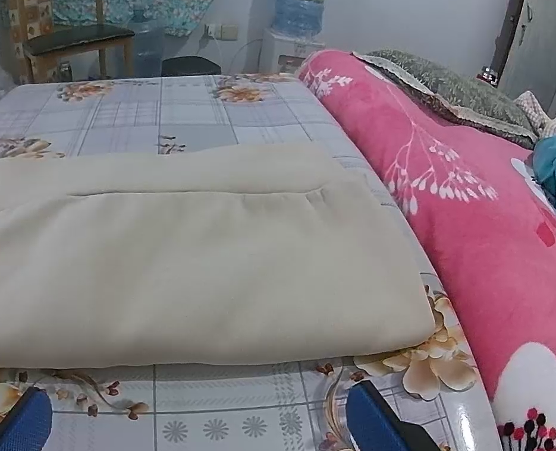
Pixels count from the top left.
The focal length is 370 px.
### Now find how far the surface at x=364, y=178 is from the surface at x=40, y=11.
71.4 in

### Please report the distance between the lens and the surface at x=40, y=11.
51.0 in

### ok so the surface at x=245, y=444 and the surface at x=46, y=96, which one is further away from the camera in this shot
The surface at x=46, y=96

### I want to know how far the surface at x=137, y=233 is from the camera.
9.7 in

